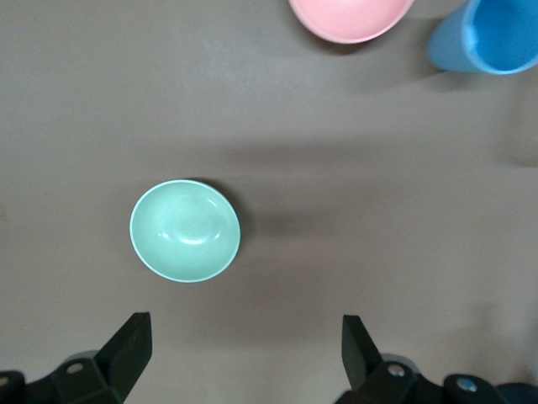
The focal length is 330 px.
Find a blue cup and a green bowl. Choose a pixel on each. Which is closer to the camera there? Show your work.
Blue cup: pixel (490, 35), depth ≈ 35.6 cm
Green bowl: pixel (186, 231), depth ≈ 45.3 cm
Compare the depths: 35.6 < 45.3
Closer to the camera: blue cup
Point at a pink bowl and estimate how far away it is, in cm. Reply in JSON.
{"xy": [342, 21], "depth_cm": 36.6}
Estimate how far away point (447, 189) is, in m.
0.435
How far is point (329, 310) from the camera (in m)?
0.492
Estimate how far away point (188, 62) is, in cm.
39.2
